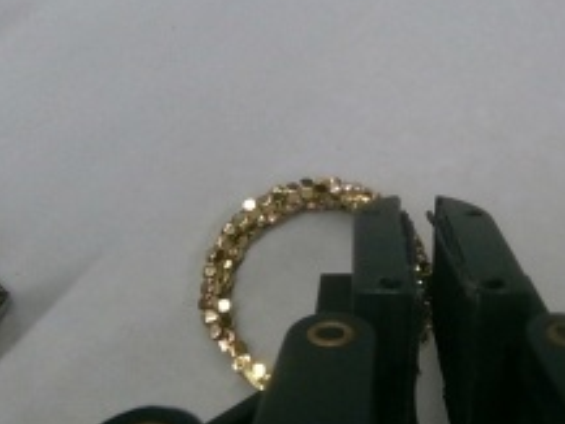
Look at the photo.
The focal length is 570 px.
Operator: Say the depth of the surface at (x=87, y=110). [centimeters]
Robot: Depth: 13.3 centimeters.
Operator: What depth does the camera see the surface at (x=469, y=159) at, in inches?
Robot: Approximately 4.8 inches.
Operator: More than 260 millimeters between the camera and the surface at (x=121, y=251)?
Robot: nope
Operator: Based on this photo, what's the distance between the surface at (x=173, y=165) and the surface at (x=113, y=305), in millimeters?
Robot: approx 32 millimeters
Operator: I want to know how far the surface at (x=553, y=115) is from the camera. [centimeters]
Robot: Maybe 12.5 centimeters.
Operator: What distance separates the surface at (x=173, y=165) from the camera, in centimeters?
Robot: Depth: 12.6 centimeters.
